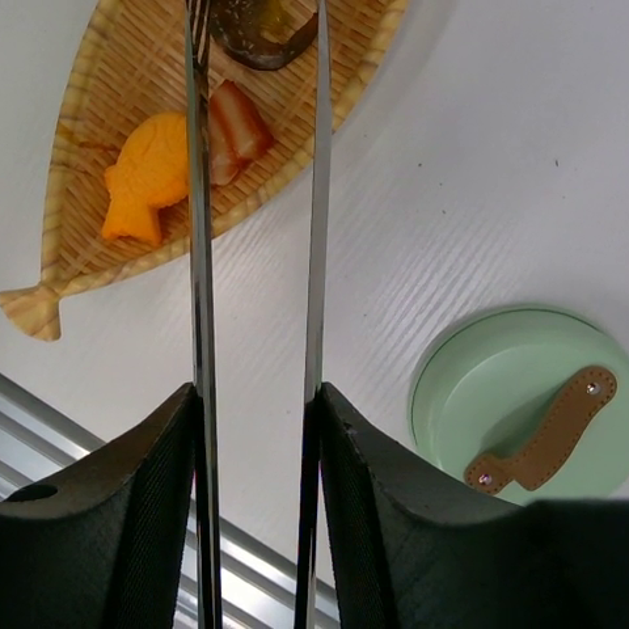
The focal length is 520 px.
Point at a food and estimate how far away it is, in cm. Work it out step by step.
Position in the image: (147, 180)
Edges: (142, 241), (151, 116)
Size in the image = √((151 − 142)² + (241 − 116)²) = 125 px
Physical size ≈ 5.3 cm
Distance from the camera = focal length × physical size / size in the image = 520 × 5.3 / 125 = 22.0 cm
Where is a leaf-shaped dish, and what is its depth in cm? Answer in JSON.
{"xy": [127, 75], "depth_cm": 22.2}
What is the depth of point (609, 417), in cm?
23.0
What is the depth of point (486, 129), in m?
0.227
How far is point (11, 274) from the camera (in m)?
0.275
